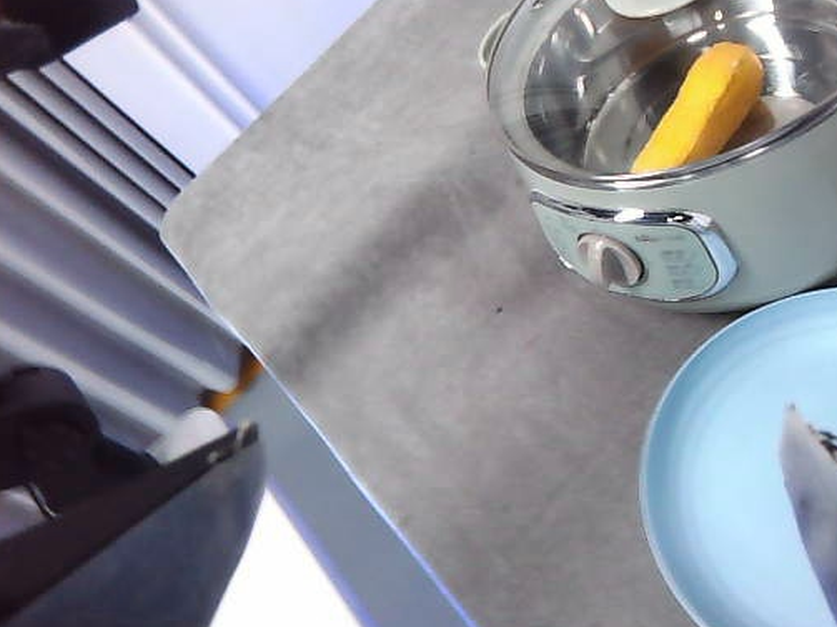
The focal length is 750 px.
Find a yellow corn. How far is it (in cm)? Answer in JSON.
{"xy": [699, 112], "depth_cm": 44.5}
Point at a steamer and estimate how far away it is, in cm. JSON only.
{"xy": [831, 218], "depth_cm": 37.9}
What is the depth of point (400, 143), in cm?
71.0
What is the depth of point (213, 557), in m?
0.095
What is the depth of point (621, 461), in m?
0.432
